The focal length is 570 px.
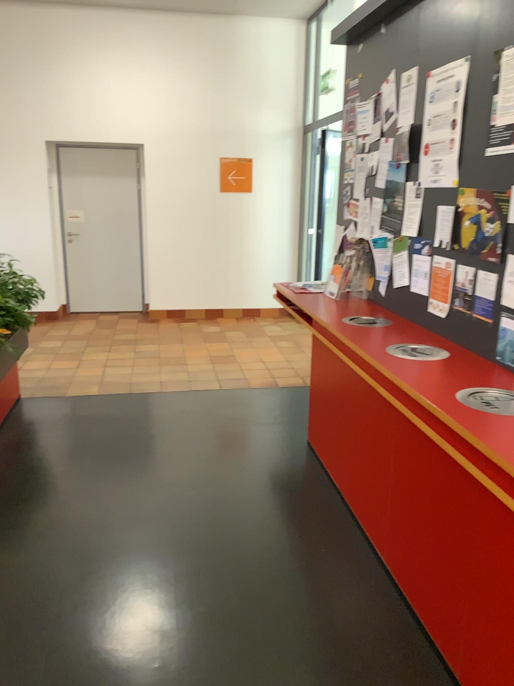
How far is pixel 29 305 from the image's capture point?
4297 mm

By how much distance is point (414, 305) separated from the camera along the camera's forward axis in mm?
3264

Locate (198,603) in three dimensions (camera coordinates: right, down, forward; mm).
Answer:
(-231, 1066, 2283)

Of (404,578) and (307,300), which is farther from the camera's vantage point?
(307,300)

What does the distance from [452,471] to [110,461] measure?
2216mm

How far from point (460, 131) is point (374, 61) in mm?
1376

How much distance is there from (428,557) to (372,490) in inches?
21.7

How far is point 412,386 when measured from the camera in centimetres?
219

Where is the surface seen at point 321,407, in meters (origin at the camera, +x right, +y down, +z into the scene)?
(0.37, 0.41, 3.28)

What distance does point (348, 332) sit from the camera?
2.96m

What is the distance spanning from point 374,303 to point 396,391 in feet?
4.70

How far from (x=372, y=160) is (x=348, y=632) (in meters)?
2.77

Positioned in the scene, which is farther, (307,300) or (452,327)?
(307,300)

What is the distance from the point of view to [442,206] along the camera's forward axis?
2814mm

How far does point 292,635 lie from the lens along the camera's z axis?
2.13m

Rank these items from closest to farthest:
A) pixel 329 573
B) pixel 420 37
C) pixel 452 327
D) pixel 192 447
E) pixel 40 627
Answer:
pixel 40 627 → pixel 329 573 → pixel 452 327 → pixel 420 37 → pixel 192 447

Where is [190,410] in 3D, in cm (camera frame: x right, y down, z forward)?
(-49, 55, 426)

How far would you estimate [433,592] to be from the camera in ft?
6.58

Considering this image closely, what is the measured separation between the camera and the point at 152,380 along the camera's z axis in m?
4.87

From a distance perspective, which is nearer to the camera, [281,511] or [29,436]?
[281,511]

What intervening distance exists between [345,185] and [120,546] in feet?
9.36

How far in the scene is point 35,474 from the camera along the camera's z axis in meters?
3.29

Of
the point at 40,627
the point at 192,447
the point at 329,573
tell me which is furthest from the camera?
the point at 192,447
